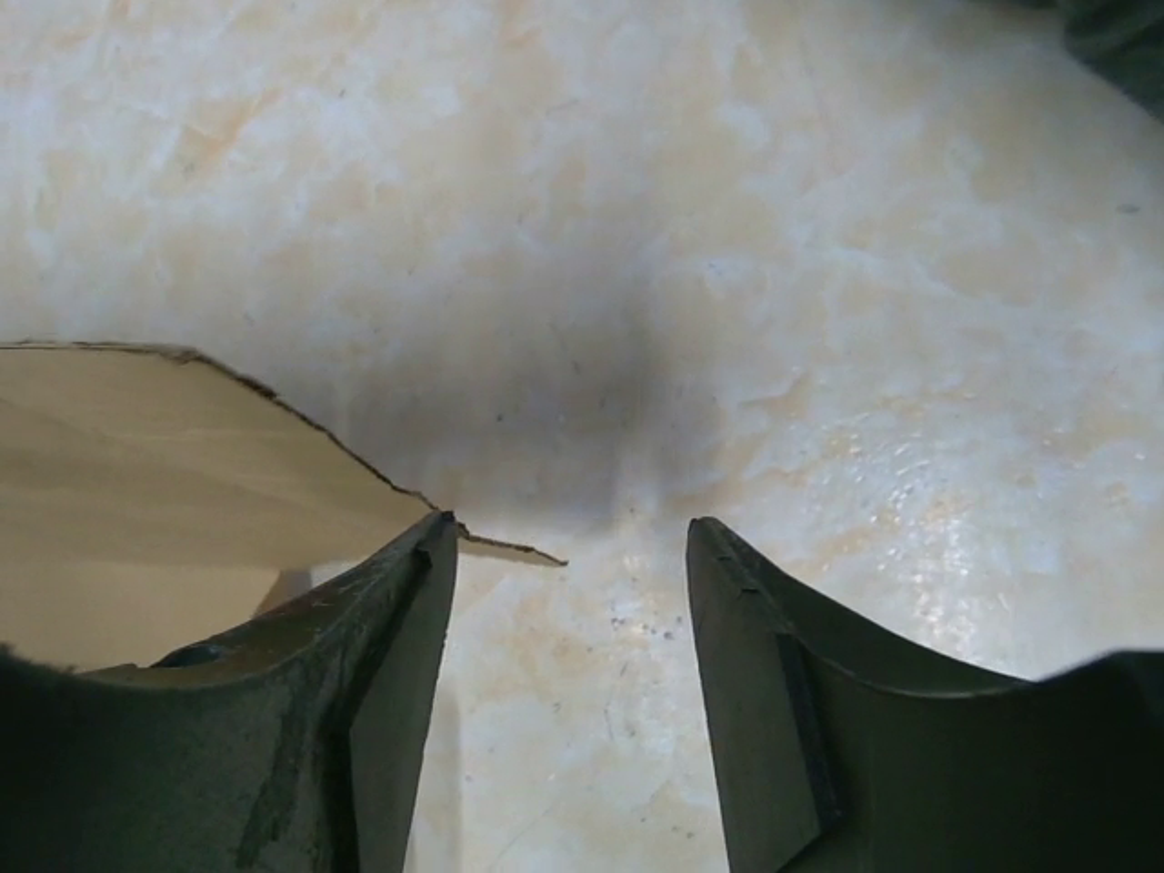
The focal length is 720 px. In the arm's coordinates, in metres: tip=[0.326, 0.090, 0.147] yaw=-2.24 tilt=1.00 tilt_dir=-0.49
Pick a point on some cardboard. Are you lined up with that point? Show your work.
Cardboard: pixel (168, 486)
Where the gripper would land if lowered vertically: (659, 528)
Gap right in the picture ≈ -0.219 m
Gap up in the picture ≈ 0.017 m
Picture right, in the arm's axes = (cos(yaw), sin(yaw)) = (cos(-2.24), sin(-2.24)) = (-0.620, -0.784)
Picture up, in the arm's axes = (-sin(yaw), cos(yaw)) = (0.784, -0.620)
Move = gap right · picture right + gap up · picture up = -0.219 · (-0.620, -0.784) + 0.017 · (0.784, -0.620) = (0.149, 0.161) m
Goal = tip + move = (0.326, 0.090) + (0.149, 0.161) = (0.475, 0.251) m
Distance to move = √(0.149² + 0.161²) = 0.219 m
Lined up (within 0.02 m)? 0.219 ≥ 0.02, so no
